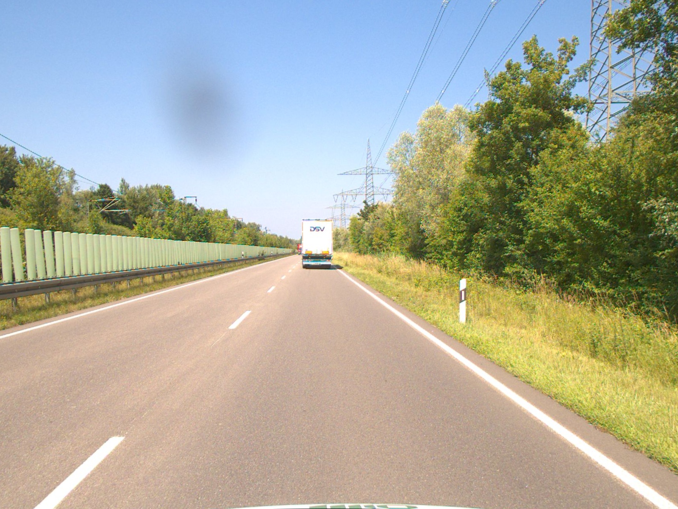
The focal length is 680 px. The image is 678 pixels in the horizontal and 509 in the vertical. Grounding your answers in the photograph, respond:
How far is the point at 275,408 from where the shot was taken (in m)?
6.77

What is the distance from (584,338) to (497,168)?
610 inches

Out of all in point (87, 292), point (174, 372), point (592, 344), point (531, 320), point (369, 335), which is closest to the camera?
point (174, 372)

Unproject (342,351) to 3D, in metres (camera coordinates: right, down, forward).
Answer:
(0.05, 1.42, 10.56)

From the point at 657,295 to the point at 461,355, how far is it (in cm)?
816

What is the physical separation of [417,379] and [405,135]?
3741 cm

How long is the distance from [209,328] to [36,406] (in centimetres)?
671

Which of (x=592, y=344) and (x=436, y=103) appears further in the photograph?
(x=436, y=103)

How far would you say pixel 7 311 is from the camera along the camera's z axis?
15.2 m

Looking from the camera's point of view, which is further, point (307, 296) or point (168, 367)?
point (307, 296)

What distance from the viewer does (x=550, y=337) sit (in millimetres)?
13026

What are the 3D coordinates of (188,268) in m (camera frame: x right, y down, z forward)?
(-8.07, 0.70, 36.48)

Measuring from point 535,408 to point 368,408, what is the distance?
1.71 metres

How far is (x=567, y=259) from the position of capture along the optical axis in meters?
21.0

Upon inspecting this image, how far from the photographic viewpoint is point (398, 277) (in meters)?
35.6

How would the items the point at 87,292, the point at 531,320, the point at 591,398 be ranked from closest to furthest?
the point at 591,398 < the point at 531,320 < the point at 87,292

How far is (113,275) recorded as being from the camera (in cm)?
2238

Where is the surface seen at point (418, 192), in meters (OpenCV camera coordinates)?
(5.14, -3.76, 43.99)

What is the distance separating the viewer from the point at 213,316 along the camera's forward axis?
16.1 meters

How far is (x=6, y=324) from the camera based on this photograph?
13.6 metres

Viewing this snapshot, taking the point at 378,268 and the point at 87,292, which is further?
the point at 378,268

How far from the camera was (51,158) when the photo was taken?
2597cm

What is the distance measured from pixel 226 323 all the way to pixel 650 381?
335 inches
